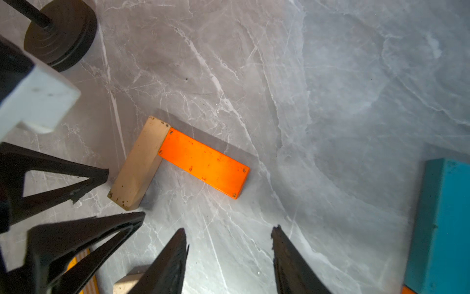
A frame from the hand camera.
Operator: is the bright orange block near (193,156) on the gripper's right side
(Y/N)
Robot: N
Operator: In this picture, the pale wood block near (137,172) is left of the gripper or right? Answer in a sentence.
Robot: Pretty sure it's left.
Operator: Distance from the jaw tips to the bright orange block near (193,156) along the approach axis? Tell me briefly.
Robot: The bright orange block near (193,156): 72 mm.
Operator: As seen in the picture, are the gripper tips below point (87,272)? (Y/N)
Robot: N.
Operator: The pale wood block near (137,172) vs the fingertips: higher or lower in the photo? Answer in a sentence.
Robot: In the photo, the pale wood block near (137,172) appears higher than the fingertips.
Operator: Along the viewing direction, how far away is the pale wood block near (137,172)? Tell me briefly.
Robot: Somewhere near 165 mm.
